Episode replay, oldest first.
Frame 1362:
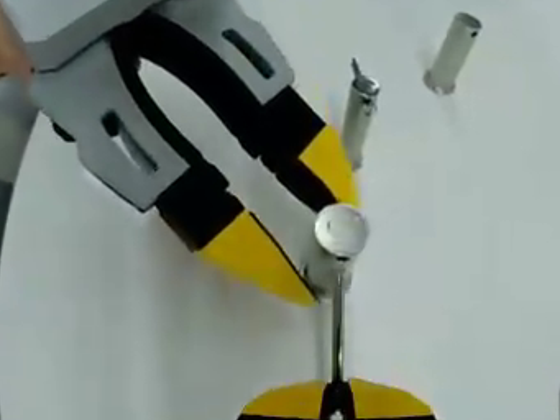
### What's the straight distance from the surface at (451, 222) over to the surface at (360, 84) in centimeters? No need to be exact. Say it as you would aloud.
Ten centimetres

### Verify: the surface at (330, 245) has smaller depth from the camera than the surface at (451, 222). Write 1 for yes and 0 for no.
1

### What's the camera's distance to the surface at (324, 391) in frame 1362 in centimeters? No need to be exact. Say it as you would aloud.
Ten centimetres

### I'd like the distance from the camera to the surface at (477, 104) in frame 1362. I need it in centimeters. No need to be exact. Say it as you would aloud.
Twenty-three centimetres

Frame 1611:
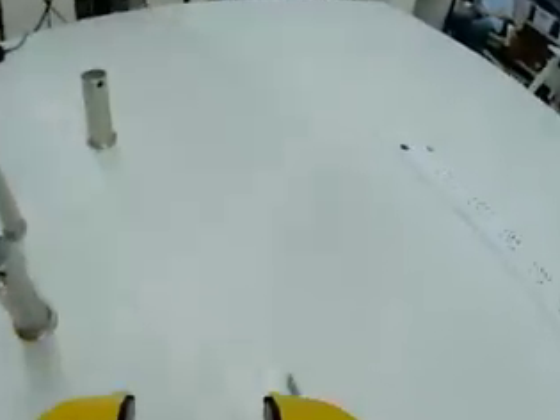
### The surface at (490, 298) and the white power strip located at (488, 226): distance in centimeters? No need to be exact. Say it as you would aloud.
Eight centimetres

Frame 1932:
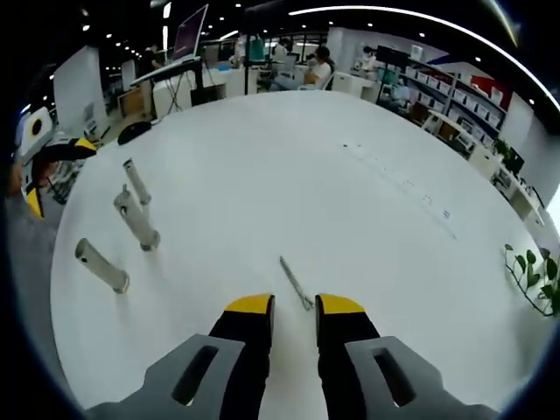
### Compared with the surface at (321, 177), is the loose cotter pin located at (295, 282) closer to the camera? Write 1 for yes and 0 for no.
1

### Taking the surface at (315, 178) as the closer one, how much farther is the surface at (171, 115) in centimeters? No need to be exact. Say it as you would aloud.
Nineteen centimetres

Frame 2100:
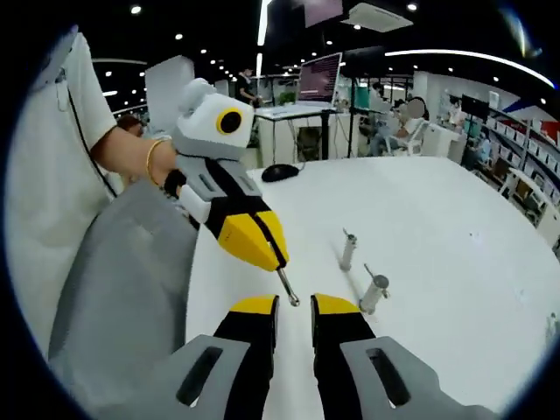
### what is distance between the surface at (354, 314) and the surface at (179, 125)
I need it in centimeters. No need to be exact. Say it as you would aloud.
Twenty centimetres

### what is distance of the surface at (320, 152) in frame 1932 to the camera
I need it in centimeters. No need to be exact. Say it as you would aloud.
Thirty centimetres

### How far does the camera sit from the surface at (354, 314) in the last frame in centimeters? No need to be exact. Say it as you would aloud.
Eight centimetres

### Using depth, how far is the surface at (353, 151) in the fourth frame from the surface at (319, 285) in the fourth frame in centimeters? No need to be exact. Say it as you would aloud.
Two hundred twenty-four centimetres

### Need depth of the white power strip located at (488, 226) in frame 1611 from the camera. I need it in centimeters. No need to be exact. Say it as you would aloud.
Thirty-one centimetres

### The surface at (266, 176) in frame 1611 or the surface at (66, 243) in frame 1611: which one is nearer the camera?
The surface at (66, 243) in frame 1611

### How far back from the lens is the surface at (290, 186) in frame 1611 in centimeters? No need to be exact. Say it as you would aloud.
Twenty-nine centimetres

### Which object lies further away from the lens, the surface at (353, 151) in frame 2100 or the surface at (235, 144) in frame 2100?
The surface at (353, 151) in frame 2100

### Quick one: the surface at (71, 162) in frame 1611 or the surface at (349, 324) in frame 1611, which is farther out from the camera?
The surface at (71, 162) in frame 1611

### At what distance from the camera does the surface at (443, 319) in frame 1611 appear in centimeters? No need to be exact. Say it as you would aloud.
Twenty-three centimetres

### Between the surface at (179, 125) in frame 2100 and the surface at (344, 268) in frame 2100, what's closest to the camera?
The surface at (179, 125) in frame 2100

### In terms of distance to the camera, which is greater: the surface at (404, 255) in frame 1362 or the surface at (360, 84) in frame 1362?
The surface at (404, 255) in frame 1362

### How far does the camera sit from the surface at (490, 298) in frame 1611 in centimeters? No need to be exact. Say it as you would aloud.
Twenty-five centimetres

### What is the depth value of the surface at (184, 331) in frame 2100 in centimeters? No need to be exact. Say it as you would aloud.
Twenty-one centimetres

